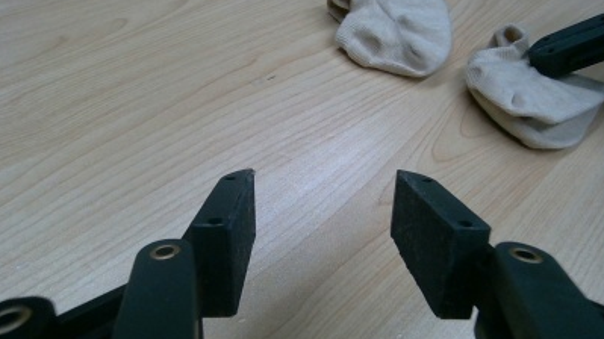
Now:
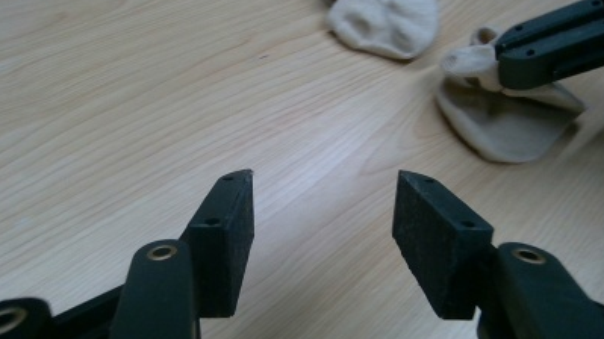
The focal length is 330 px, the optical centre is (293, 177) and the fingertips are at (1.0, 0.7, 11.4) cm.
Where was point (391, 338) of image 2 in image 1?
out of view
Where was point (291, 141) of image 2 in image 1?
[304, 169]
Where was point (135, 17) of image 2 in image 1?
[137, 38]
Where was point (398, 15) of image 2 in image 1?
[410, 31]
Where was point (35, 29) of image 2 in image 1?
[35, 54]
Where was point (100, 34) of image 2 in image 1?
[102, 57]
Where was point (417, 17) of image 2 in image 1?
[429, 33]
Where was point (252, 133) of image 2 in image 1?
[263, 161]
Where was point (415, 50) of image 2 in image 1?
[429, 68]
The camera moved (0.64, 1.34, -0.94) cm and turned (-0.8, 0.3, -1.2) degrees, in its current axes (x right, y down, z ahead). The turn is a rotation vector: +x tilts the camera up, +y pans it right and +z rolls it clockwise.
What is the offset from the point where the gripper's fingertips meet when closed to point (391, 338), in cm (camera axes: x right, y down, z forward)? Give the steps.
In image 1: out of view, so can't triangulate
Depth ≈ 13.1 cm
Right of the camera = (x − centre x) × depth ÷ focal length = (391 − 293) × 13.1 ÷ 330 = 3.9 cm
Down from the camera = (y − centre y) × depth ÷ focal length = (338 − 177) × 13.1 ÷ 330 = 6.4 cm
Offset = (right, down, depth) − fingertips = (3.9, 6.4, 13.1) − (1.0, 0.7, 11.4) = (2.9, 5.7, 1.7) cm
Would the fingertips close on that exact spot? no
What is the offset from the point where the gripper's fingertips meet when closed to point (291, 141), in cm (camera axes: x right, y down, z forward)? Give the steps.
In image 1: (304, 169)
Lens distortion: small
With the camera's turn undone = (304, 169) rotated by (0.8, -0.3, 1.2) degrees = (302, 165)
Shift in y = 165 − 141 = 24 px
Pixels from centre = 165 − 177 = -12 px
Depth = (focal length × move down − pixels from centre × move ahead) ÷ shift = (330 × 1.34 − (-12) × (-0.94)) ÷ 24 = (442.2 − 11.28) ÷ 24 = 430.92 ÷ 24 = 18.0 cm
Right of the camera = (x − centre x) × depth ÷ focal length = (291 − 293) × 18.0 ÷ 330 = -0.1 cm
Down from the camera = (y − centre y) × depth ÷ focal length = (141 − 177) × 18.0 ÷ 330 = -2.0 cm
Offset = (right, down, depth) − fingertips = (-0.1, -2.0, 18.0) − (1.0, 0.7, 11.4) = (-1.1, -2.7, 6.6) cm
Would the fingertips close on that exact spot? no
